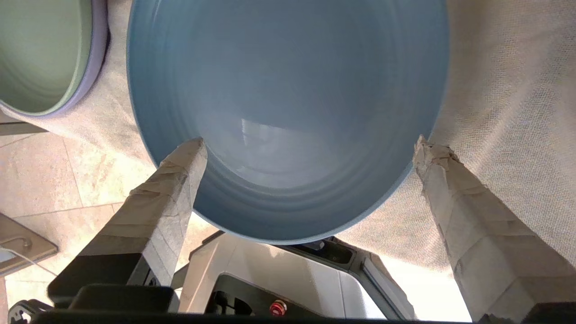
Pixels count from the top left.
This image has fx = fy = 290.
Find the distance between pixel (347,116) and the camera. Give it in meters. 0.161 meters
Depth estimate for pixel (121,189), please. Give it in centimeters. 102.6 centimeters
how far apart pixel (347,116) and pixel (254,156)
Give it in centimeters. 6.8 centimeters
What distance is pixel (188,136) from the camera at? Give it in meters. 0.207 meters
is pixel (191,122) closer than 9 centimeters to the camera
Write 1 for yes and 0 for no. 0
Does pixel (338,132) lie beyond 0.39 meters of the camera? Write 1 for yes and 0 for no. 0
